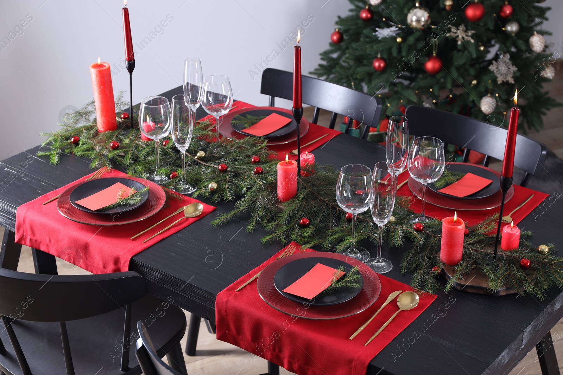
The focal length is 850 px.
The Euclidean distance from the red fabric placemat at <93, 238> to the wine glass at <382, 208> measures 71 centimetres.
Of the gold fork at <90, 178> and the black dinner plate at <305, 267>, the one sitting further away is the gold fork.
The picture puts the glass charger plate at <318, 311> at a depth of 180 centimetres.
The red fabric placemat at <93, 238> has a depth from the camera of 207 centimetres.
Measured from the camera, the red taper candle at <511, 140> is 179 centimetres away.
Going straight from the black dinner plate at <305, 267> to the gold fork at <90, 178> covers 76 centimetres.
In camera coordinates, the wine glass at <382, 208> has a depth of 191 centimetres.
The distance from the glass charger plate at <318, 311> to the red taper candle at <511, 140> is 54 centimetres.
